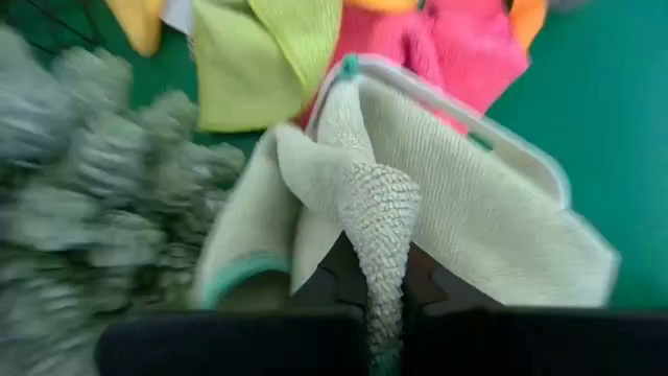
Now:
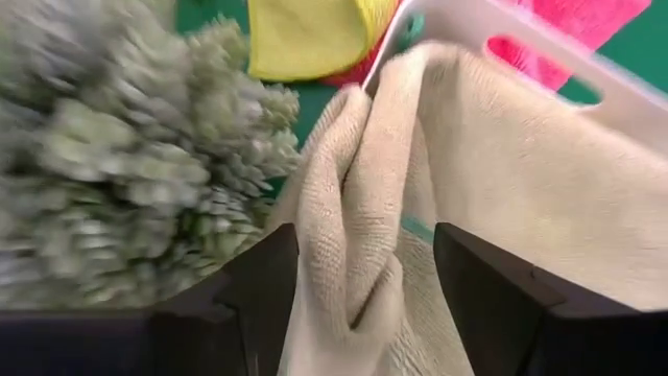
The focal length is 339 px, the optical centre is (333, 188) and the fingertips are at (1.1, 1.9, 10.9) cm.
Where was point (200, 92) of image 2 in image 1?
[153, 164]
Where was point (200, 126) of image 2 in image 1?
[154, 193]
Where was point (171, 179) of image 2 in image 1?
[129, 241]
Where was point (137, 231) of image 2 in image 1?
[99, 289]
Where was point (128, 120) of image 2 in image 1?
[89, 193]
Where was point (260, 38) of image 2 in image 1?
[208, 94]
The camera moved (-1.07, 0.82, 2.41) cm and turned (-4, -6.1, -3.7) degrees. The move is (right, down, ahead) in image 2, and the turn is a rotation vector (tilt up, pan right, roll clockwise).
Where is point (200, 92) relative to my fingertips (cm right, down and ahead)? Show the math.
Match in image 1: (153, 164)
Lens distortion: small
Without the rotation = (153, 164) rotated by (4, 6.1, 3.7) degrees = (198, 132)
Shift in y = 132 - 92 = 40 px
Pixels from centre = 132 - 188 = -56 px
Depth = (focal length * move down - pixels from centre * move ahead) / shift = (339 * 0.82 - (-56) * 2.41) / 40 = (277.98 - (-134.96)) / 40 = 412.94 / 40 = 10.3 cm
Right of the camera = (x - centre x) * depth / focal length = (200 - 333) * 10.3 / 339 = -4.0 cm
Down from the camera = (y - centre y) * depth / focal length = (92 - 188) * 10.3 / 339 = -2.9 cm
From the fingertips = (right, down, depth) - fingertips = (-4.0, -2.9, 10.3) - (1.1, 1.9, 10.9) = (-5.1, -4.8, -0.6) cm
Would closing now pinch that exact spot? no
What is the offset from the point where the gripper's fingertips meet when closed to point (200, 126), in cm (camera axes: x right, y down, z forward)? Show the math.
Match in image 1: (154, 193)
Lens distortion: small
Without the rotation = (154, 193) rotated by (4, 6.1, 3.7) degrees = (198, 160)
Shift in y = 160 - 126 = 34 px
Pixels from centre = 160 - 188 = -28 px
Depth = (focal length * move down - pixels from centre * move ahead) / shift = (339 * 0.82 - (-28) * 2.41) / 34 = (277.98 - (-67.48)) / 34 = 345.46 / 34 = 10.2 cm
Right of the camera = (x - centre x) * depth / focal length = (200 - 333) * 10.2 / 339 = -4.0 cm
Down from the camera = (y - centre y) * depth / focal length = (126 - 188) * 10.2 / 339 = -1.9 cm
From the fingertips = (right, down, depth) - fingertips = (-4.0, -1.9, 10.2) - (1.1, 1.9, 10.9) = (-5.1, -3.8, -0.7) cm
Would closing now pinch that exact spot? no
